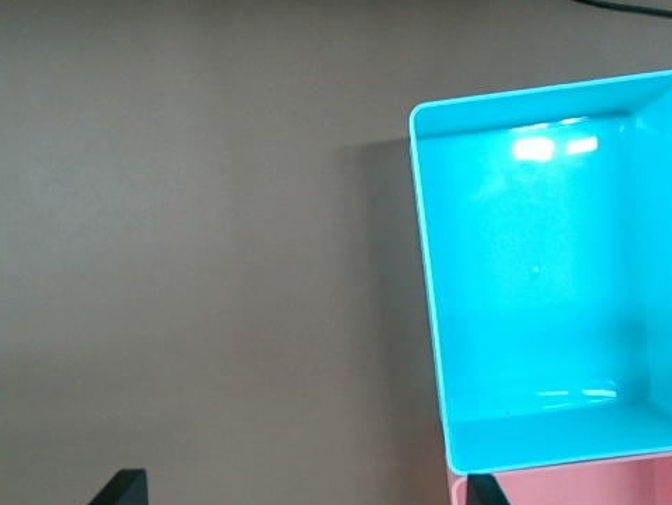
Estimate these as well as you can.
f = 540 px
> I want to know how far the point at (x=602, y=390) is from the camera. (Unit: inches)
21.5 in
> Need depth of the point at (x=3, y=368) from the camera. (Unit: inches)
22.5 in
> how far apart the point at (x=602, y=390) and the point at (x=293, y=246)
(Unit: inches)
13.8 in
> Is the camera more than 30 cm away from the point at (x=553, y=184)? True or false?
true
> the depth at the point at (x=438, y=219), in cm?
54.7 cm
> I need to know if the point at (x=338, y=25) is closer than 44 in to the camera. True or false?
true
